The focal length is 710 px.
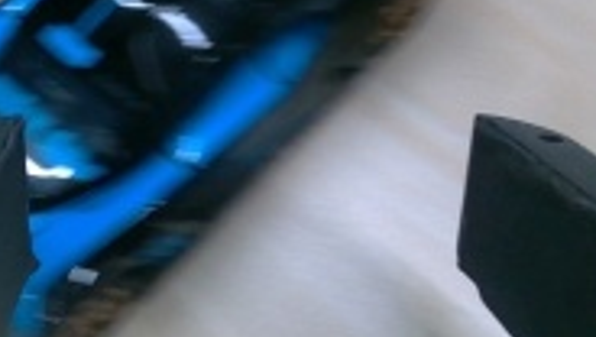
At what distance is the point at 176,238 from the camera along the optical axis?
13.2cm

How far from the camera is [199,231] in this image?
137 millimetres

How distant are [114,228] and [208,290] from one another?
0.085 feet

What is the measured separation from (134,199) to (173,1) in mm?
39

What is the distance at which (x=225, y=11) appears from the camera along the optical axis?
0.131 m

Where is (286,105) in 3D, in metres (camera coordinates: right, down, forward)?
(-0.003, -0.012, 0.138)

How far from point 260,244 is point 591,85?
7.5cm

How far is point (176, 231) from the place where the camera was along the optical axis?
131 millimetres

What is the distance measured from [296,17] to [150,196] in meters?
0.043

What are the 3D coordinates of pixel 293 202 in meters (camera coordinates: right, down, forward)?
(-0.002, 0.007, 0.145)

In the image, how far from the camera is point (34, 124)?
0.412 ft

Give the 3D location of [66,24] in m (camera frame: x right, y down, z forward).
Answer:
(-0.046, -0.028, 0.132)

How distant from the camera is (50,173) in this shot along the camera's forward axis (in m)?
0.123

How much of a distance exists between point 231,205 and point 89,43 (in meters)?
0.043

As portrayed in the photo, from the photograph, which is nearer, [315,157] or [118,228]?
[118,228]

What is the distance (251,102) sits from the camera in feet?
0.427

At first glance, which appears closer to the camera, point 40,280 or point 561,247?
point 561,247

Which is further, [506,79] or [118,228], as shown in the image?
[506,79]

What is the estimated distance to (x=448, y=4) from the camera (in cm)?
16.5

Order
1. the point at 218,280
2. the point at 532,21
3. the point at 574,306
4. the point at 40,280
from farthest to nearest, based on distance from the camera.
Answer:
the point at 532,21
the point at 218,280
the point at 40,280
the point at 574,306

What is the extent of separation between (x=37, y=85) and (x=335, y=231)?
64 millimetres

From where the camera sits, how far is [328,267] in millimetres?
139

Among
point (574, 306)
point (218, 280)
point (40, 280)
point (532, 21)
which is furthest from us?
point (532, 21)
